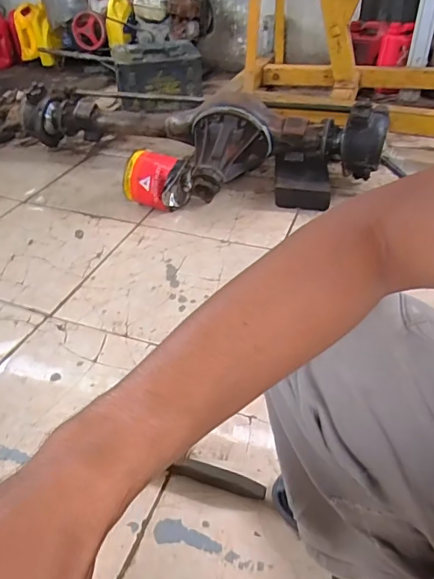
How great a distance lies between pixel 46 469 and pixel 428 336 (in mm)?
258

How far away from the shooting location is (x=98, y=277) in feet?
3.718

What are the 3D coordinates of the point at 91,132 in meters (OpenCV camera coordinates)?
(-0.446, -0.560, 1.639)

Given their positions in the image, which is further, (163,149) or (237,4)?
(237,4)

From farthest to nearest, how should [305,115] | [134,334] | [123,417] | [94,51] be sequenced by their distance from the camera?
[94,51] > [305,115] > [134,334] > [123,417]

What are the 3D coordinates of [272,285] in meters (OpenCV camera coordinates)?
(0.032, -0.003, 0.281)

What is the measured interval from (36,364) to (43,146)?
1.147 metres

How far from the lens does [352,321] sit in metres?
0.302

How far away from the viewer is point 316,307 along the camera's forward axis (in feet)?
0.932

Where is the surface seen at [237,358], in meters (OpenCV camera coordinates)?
(0.011, 0.037, 0.261)

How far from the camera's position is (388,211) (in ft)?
0.957

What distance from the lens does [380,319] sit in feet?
1.121

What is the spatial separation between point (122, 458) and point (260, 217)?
1.180 meters

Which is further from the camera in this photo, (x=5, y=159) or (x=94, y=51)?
(x=94, y=51)

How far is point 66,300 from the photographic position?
1.100 meters

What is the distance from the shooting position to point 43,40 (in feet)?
8.183

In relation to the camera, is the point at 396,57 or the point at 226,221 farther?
the point at 396,57

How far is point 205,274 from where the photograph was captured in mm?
1136

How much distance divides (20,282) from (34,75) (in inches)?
69.13

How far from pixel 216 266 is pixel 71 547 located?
3.155 feet

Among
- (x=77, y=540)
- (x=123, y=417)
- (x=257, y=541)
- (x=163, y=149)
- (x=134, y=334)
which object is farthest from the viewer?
(x=163, y=149)

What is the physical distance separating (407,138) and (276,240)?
0.830 metres

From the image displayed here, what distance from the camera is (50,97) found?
159.0 cm
